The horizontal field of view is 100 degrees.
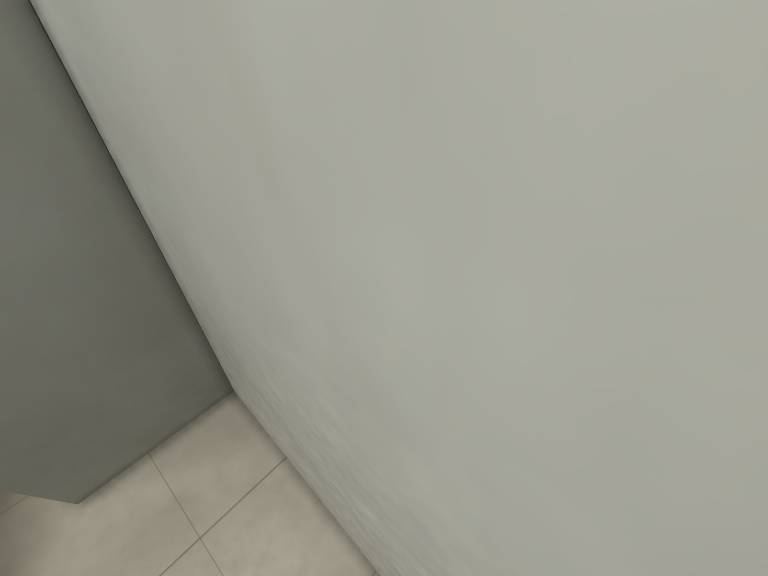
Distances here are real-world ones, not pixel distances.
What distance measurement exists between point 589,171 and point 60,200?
0.687 metres

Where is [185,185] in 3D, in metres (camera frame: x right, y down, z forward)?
(-0.193, -0.099, 0.312)

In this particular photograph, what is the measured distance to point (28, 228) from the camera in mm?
480

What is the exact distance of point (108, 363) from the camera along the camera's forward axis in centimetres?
73.8

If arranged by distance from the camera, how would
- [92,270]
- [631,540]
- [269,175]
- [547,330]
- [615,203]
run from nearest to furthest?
1. [615,203]
2. [547,330]
3. [631,540]
4. [269,175]
5. [92,270]

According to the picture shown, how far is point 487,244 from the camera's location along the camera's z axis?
0.108m

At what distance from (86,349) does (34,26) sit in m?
0.572

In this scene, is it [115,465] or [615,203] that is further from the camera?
[115,465]

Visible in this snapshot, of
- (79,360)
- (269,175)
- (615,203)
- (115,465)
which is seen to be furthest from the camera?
(115,465)

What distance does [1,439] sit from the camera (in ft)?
2.163

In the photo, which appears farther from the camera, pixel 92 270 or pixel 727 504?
pixel 92 270

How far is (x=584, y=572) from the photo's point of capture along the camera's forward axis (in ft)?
0.563

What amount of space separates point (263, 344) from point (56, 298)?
0.440m

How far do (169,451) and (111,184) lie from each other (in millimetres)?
974

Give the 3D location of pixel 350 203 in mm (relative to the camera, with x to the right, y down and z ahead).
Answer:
(-15, -39, 148)

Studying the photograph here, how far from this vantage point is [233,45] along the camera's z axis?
0.485ft

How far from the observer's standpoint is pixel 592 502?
0.454 feet

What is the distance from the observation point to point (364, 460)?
381 mm

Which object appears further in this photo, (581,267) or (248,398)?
(248,398)

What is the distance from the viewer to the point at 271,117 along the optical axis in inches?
6.15

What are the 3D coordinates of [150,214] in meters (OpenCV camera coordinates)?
(-0.385, -0.121, 0.530)

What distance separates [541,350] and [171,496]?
133.7 cm

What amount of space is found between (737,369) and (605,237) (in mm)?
44
